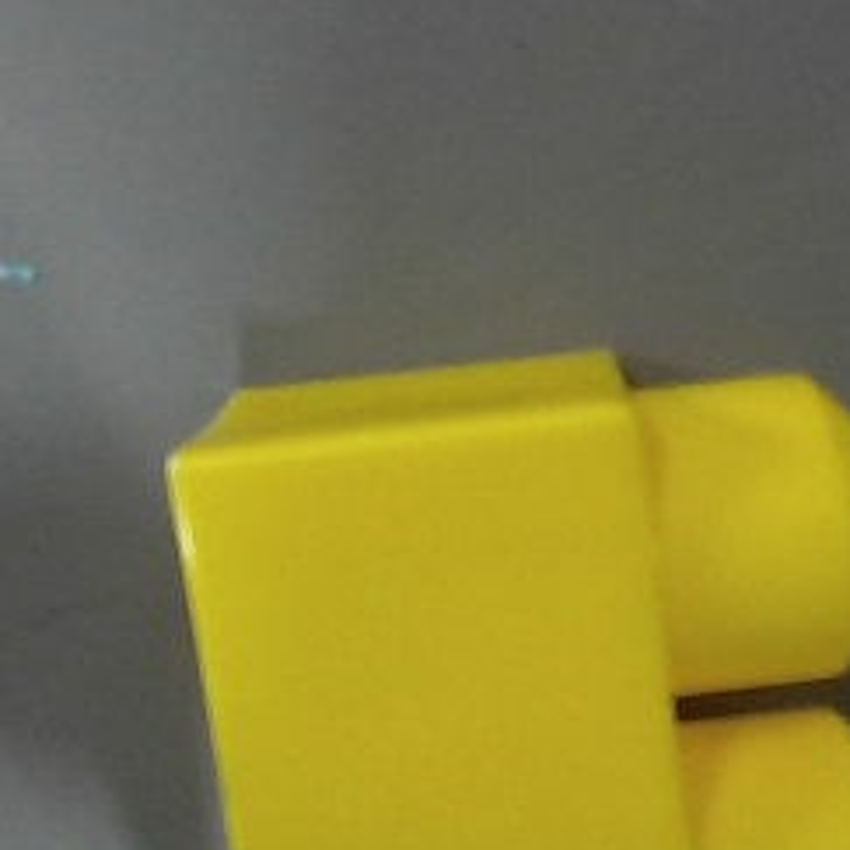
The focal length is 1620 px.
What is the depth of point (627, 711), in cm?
13.3
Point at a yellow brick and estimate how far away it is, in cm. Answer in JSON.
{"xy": [498, 750], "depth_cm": 13.3}
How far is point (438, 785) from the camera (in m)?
0.13
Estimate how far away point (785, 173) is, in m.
0.16
